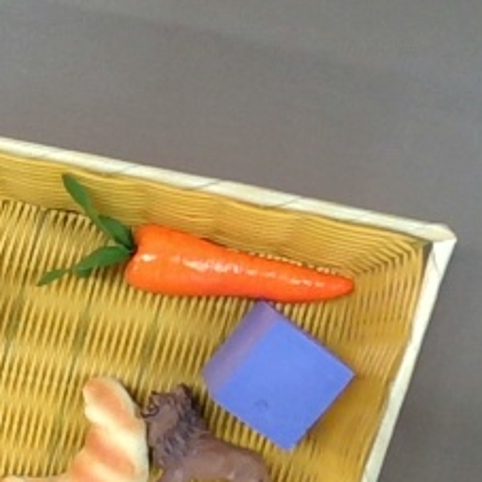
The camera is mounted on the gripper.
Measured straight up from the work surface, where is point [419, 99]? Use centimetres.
0.0

